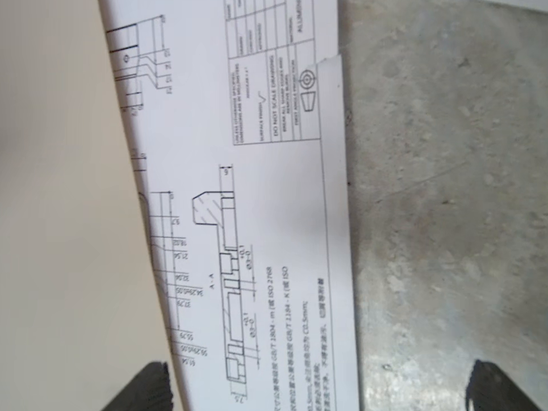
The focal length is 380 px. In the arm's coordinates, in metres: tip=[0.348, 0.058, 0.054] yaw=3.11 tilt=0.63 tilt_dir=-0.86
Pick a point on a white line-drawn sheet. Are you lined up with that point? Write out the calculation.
White line-drawn sheet: at (225, 68)
Where the gripper would land if lowered straight down: (367, 318)
Gap right in the picture ~ -0.057 m
Gap up in the picture ~ 0.084 m
Picture right, in the arm's axes = (cos(yaw), sin(yaw)) = (cos(3.11), sin(3.11)) = (-1.000, 0.032)
Picture up, in the arm's axes = (-sin(yaw), cos(yaw)) = (-0.032, -1.000)
Move = gap right * picture right + gap up * picture up = -0.057 * (-1.000, 0.032) + 0.084 * (-0.032, -1.000) = (0.054, -0.086) m
Goal = tip + move = (0.348, 0.058) + (0.054, -0.086) = (0.402, -0.028) m
Distance to move = sqrt(0.054**2 + (-0.086)**2) = 0.102 m
Lined up (within 0.02 m)? 0.102 >= 0.02, so no
